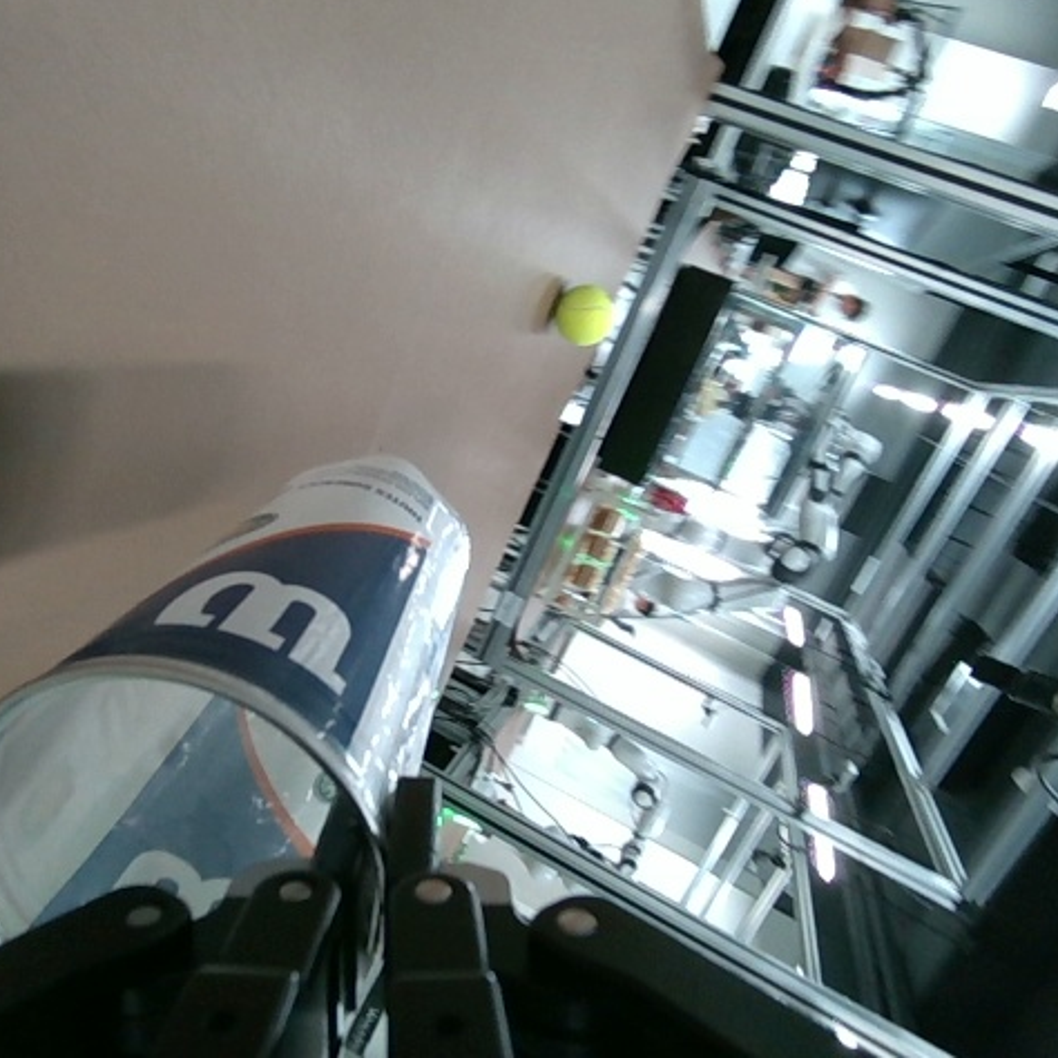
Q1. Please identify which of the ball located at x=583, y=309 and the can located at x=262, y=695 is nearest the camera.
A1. can

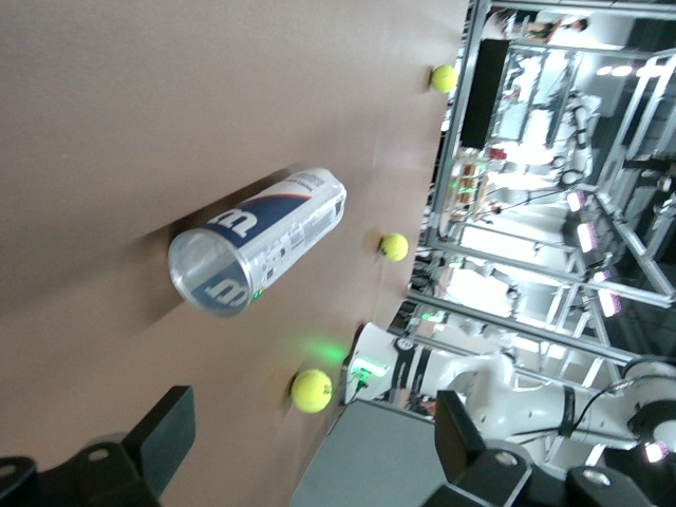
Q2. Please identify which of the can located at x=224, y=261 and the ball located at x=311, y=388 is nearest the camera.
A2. can

